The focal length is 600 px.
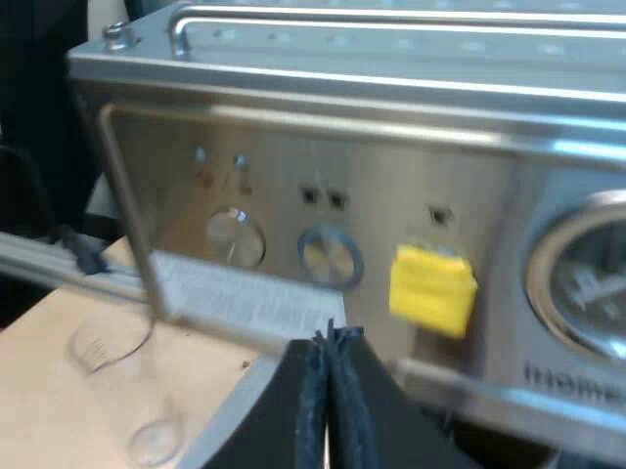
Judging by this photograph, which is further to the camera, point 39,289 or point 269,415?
point 39,289

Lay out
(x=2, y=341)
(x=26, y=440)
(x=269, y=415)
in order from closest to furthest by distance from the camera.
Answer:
(x=269, y=415) → (x=26, y=440) → (x=2, y=341)

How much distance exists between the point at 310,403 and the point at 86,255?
579 millimetres

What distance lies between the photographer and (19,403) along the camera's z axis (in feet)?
1.662

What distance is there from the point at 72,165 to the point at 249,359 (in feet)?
1.183

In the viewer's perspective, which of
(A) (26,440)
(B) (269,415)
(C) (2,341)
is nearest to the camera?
(B) (269,415)

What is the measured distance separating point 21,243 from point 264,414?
66.9cm

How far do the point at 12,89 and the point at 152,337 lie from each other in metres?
0.311

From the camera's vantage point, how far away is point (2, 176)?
27.13 inches

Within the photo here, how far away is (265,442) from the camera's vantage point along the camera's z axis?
0.261 ft

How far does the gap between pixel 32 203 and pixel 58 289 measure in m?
0.128

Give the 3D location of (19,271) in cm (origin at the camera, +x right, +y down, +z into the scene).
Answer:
(-32.6, 2.8, 64.9)

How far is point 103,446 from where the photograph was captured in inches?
18.16

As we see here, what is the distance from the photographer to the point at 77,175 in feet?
2.368

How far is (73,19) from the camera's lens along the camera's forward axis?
2.128 ft

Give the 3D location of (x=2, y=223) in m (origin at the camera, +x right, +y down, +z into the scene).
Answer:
(-0.382, -0.026, 0.721)

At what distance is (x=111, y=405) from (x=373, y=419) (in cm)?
46.0

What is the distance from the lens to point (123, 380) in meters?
0.516

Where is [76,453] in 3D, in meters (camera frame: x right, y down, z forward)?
(-0.186, 0.159, 0.458)

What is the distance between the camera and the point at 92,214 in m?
0.717

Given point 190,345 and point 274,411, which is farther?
point 190,345

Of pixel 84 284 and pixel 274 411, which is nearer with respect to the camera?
pixel 274 411

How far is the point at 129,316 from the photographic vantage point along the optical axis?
1.913ft
